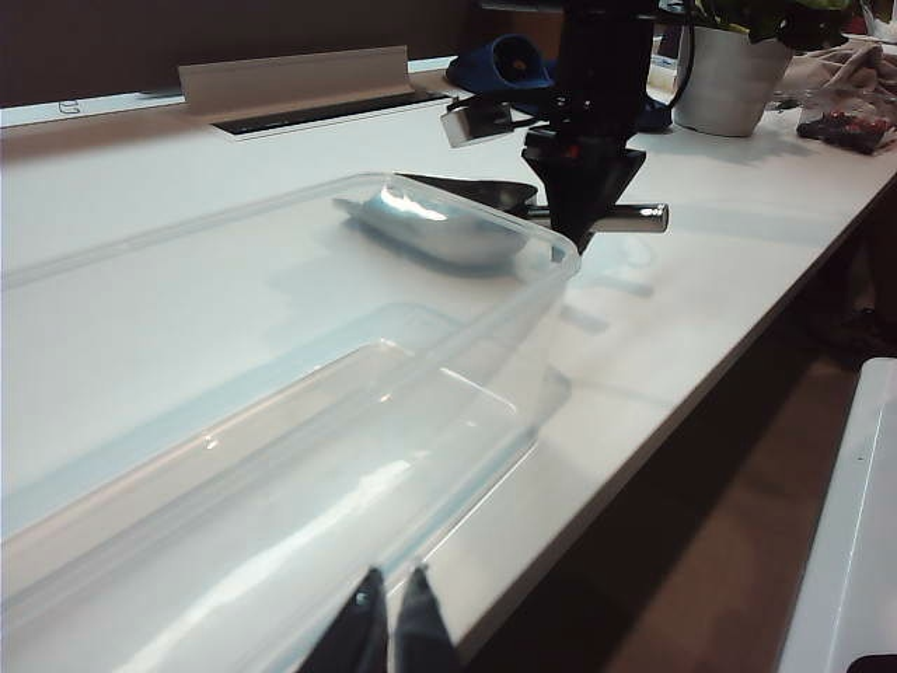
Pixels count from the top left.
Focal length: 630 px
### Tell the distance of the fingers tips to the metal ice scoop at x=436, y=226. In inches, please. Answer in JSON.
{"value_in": 10.5}

